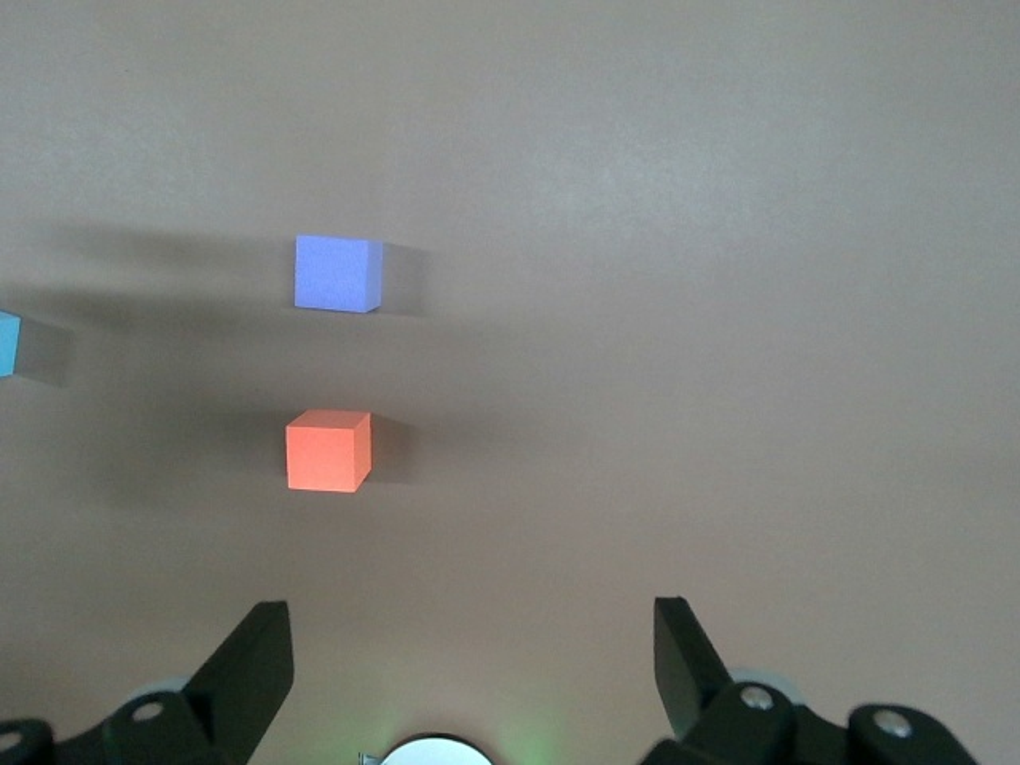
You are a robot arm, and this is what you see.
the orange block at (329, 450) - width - 7.7 cm
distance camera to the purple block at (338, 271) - 51.1 cm
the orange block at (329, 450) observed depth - 54.8 cm
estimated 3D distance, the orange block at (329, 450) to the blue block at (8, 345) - 33.6 cm
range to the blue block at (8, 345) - 58.5 cm
